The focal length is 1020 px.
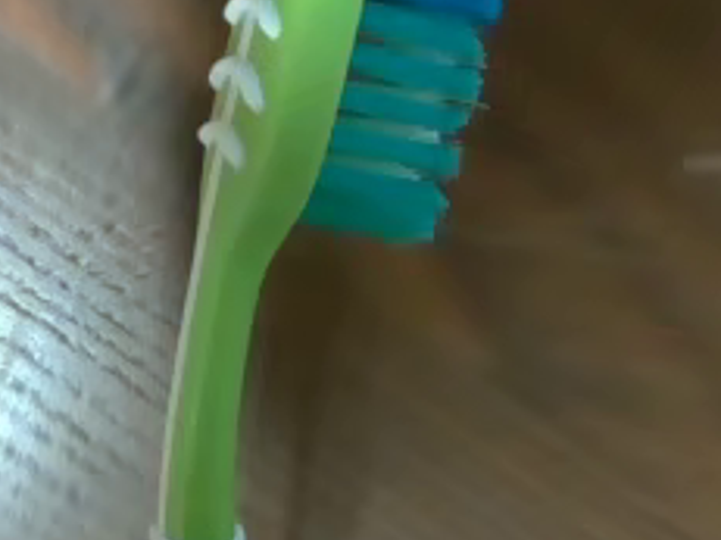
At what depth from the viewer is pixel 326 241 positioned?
134 millimetres

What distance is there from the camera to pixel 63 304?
0.432 ft

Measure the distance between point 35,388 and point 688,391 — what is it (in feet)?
0.291

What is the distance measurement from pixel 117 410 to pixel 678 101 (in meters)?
0.083

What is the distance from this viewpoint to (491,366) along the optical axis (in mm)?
141

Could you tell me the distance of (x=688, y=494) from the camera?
0.150 meters

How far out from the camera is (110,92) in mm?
125

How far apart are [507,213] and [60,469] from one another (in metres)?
0.070

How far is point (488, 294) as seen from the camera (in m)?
0.139

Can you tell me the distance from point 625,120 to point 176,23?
2.27 inches

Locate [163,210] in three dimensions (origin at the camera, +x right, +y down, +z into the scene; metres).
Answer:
(-0.026, -0.008, 0.130)

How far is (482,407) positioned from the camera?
0.468 ft

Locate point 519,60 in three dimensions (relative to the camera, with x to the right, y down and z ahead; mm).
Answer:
(19, -26, 131)

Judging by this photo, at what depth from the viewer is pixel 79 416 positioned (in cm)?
13.6

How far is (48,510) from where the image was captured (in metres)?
0.139

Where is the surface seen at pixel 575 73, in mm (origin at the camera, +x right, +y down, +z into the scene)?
(26, -24, 133)
